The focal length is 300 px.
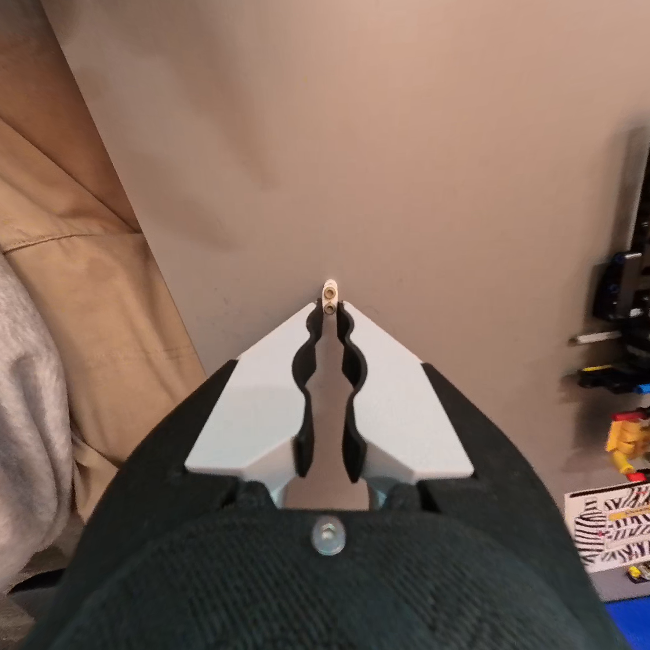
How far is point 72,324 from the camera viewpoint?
0.639 feet

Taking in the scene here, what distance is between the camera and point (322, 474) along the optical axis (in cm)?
22.2

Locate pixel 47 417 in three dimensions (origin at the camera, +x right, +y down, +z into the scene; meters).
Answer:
(-0.168, 0.057, 0.182)

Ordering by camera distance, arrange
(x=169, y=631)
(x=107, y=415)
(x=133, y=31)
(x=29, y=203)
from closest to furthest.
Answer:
(x=169, y=631)
(x=133, y=31)
(x=29, y=203)
(x=107, y=415)

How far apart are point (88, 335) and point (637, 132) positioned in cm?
32.8

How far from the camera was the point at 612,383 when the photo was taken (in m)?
0.166

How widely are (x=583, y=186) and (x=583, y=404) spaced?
0.140m

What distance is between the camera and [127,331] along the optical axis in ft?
0.679

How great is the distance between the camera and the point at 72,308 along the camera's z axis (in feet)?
0.633

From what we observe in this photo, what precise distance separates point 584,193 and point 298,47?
15.6 cm

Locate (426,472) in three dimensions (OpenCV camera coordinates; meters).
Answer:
(0.022, 0.032, 0.062)

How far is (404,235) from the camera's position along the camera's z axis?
0.160 m

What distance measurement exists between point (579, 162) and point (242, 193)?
0.170 metres

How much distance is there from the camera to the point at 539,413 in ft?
0.654

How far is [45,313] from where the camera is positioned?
188mm

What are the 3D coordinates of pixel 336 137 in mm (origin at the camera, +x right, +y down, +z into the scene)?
(6, -91, 145)

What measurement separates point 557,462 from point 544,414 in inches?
1.89

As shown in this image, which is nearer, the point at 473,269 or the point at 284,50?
the point at 284,50

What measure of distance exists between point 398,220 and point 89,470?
0.885ft

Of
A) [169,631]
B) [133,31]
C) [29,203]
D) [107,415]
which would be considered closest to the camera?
[169,631]

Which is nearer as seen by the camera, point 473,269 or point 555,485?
point 473,269

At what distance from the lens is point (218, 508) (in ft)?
0.187
